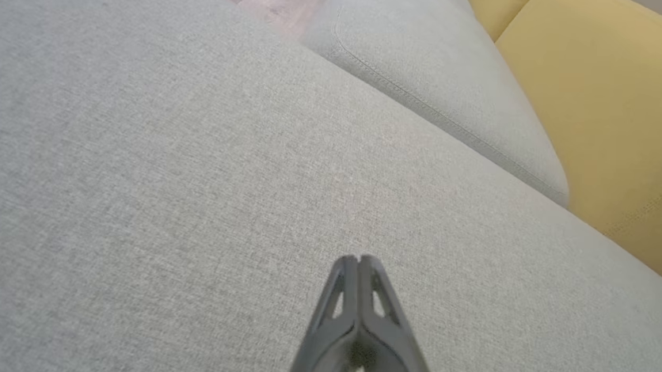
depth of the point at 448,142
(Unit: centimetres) 43.1 centimetres.
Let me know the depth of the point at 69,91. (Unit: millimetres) 217 millimetres.
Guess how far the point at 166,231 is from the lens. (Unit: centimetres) 18.2 centimetres.
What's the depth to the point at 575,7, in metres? 1.158 metres.
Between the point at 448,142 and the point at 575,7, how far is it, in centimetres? 105.9 centimetres.
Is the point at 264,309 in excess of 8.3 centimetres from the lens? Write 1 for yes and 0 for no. 1
